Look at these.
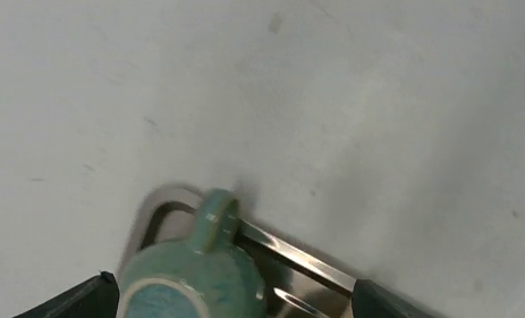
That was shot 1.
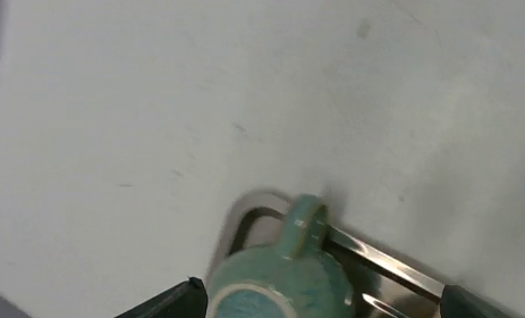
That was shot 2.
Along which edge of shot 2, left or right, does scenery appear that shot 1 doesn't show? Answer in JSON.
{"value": "left"}
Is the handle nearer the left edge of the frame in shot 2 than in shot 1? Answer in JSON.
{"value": "no"}
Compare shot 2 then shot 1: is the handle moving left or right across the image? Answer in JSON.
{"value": "left"}
